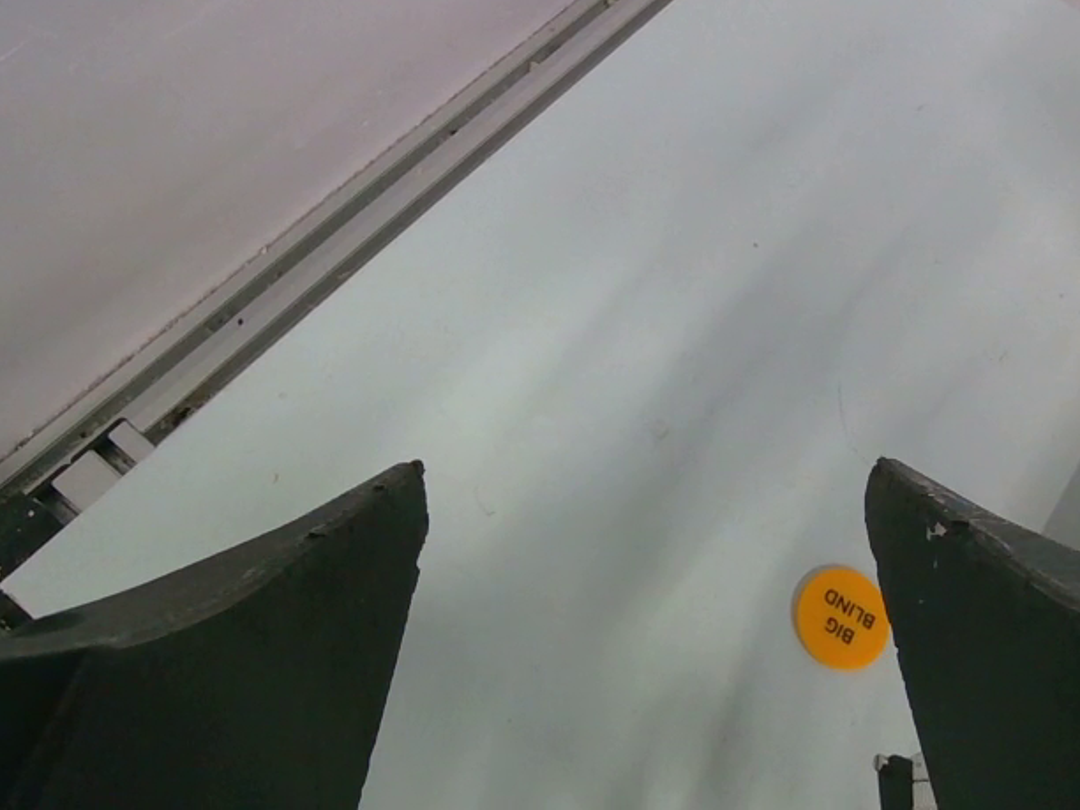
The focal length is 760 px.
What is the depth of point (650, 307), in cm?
40.9
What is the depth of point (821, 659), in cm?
36.8
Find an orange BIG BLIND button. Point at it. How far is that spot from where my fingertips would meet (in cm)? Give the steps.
Where the fingertips would meet: at (643, 485), depth ≈ 14.9 cm
Orange BIG BLIND button: at (840, 620), depth ≈ 37.5 cm
Forward = object depth − fingertip depth = 37.5 − 14.9 = 22.6 cm
Right of the fingertips ≈ 9.5 cm
Down from the fingertips ≈ 9.6 cm
Distance = √(forward² + right² + down²) = √(22.6² + 9.5² + 9.6²) = 26.3 cm
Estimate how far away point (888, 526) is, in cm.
13.5
